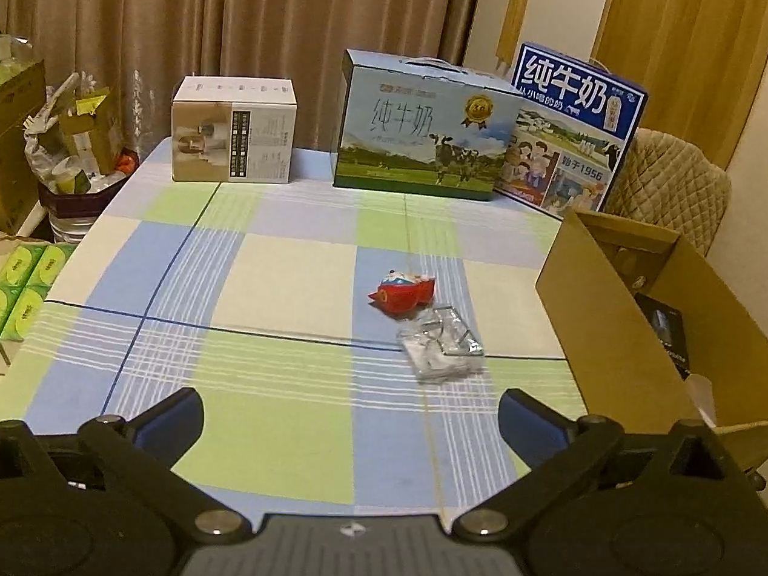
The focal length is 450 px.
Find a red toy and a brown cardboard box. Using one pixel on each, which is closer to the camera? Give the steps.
Red toy: at (398, 293), depth ≈ 47.1 cm
Brown cardboard box: at (600, 260), depth ≈ 42.5 cm
Compare the depths: 42.5 < 47.1
Answer: brown cardboard box
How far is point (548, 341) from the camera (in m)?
0.499
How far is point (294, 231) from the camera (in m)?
0.589
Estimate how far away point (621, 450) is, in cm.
8.0
